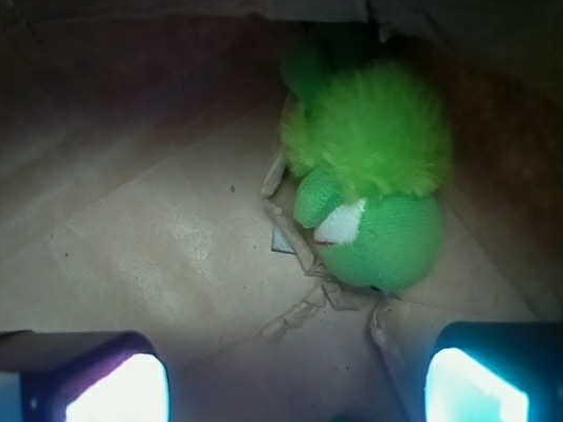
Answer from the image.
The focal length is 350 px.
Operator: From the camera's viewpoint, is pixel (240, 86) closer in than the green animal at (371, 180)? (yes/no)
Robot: no
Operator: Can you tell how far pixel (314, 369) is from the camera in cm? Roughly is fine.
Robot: approximately 10 centimeters
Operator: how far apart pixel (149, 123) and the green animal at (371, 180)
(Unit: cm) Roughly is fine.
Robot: approximately 7 centimeters
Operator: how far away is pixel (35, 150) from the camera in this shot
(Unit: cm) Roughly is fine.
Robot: approximately 10 centimeters
